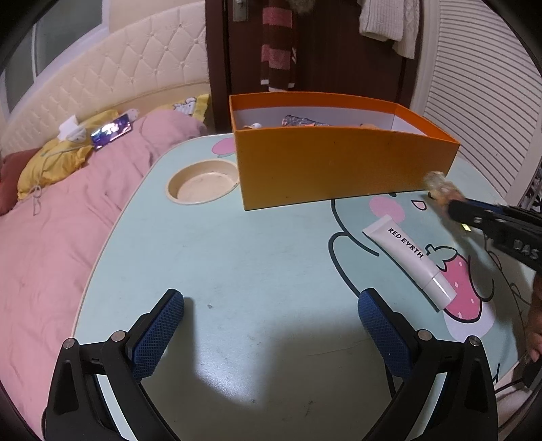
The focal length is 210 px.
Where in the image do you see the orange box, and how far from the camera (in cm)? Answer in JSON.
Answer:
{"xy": [338, 166], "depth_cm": 14.7}

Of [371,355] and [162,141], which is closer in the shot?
[371,355]

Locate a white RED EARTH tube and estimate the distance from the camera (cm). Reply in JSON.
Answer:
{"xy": [408, 261], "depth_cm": 11.3}

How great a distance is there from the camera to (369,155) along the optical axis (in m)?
0.142

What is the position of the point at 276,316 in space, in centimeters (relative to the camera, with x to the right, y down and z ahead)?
(0.3, 4.7, 10.7)

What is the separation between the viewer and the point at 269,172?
14.1 centimetres

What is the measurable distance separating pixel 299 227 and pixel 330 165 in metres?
0.051

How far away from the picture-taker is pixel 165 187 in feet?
0.626

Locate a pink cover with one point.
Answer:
[67,210]

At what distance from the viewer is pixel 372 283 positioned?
11.9cm

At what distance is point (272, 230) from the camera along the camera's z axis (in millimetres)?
150

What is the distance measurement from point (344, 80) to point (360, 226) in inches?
28.24

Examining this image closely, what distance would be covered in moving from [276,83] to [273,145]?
1.909 feet

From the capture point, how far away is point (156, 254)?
0.444 ft

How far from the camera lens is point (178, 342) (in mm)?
95

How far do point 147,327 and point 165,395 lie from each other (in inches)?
1.76

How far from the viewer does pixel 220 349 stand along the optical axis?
9.4 centimetres

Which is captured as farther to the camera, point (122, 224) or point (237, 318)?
point (122, 224)

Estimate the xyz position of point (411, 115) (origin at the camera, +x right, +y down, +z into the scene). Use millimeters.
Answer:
(191, -156, 204)

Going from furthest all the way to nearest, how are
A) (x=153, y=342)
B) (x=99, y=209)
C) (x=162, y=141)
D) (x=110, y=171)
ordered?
(x=162, y=141), (x=110, y=171), (x=99, y=209), (x=153, y=342)

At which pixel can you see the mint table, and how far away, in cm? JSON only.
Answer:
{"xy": [237, 258], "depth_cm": 13.4}
